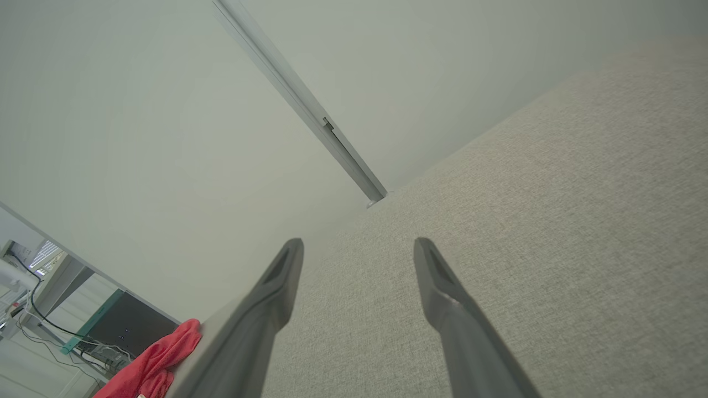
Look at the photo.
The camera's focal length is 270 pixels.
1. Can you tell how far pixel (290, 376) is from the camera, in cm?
Estimated at 27.0 cm.
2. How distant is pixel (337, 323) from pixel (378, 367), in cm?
My estimate is 7.8 cm.
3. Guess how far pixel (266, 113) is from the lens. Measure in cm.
67.3 cm from the camera.
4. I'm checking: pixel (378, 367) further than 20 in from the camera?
no
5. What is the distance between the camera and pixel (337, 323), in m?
That's 0.280 m.
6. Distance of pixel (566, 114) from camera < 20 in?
yes
